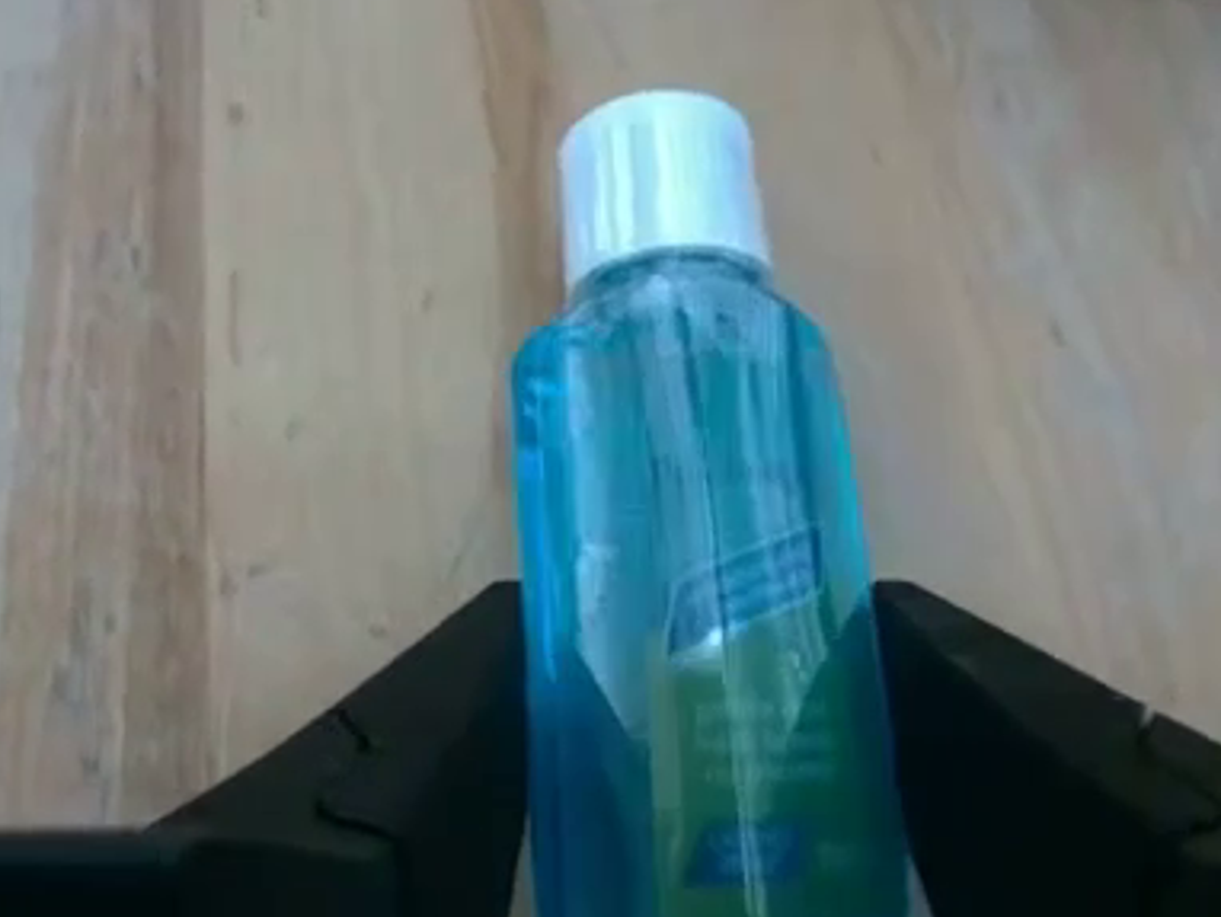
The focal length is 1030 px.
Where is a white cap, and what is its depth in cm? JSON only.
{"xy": [663, 183], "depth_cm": 10.2}
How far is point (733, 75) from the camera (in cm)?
11.5
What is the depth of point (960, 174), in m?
0.108
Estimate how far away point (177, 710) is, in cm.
9.6
